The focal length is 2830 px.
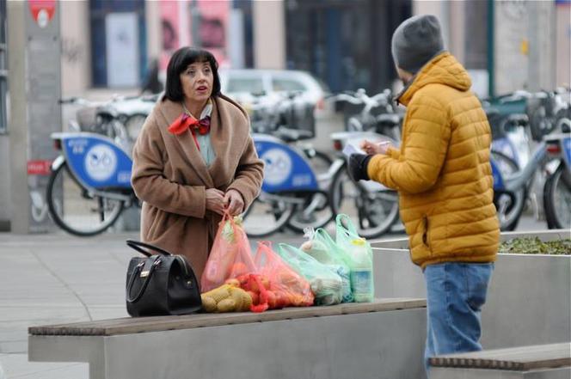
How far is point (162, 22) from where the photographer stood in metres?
68.1

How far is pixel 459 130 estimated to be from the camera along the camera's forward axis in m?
9.96

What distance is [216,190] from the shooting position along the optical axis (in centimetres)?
1183

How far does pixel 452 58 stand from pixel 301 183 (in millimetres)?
15726

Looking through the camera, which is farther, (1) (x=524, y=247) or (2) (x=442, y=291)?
(1) (x=524, y=247)

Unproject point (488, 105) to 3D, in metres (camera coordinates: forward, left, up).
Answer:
(30.27, -2.18, 0.90)

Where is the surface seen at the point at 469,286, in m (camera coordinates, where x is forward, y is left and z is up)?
(10.07, -0.65, -0.35)

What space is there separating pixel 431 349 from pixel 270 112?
1729cm

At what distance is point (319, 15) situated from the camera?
73425 mm

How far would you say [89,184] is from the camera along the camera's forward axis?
2553 centimetres

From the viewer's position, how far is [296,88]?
5568 centimetres

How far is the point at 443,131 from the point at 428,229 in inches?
15.4

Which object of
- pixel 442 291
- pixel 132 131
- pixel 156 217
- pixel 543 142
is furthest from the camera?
pixel 132 131

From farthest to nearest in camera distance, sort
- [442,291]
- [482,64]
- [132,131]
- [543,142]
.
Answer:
1. [482,64]
2. [132,131]
3. [543,142]
4. [442,291]

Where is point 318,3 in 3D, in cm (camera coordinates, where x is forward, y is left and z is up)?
(7337, -86, 484)

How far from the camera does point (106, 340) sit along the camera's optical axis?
10.5 meters

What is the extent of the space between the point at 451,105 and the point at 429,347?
115cm

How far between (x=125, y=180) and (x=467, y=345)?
15477 mm

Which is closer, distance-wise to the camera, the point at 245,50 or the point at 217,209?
the point at 217,209

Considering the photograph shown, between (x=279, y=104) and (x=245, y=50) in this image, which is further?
(x=245, y=50)

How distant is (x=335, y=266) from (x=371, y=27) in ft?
202

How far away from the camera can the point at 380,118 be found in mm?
26872

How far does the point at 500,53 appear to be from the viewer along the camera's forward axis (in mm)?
52523
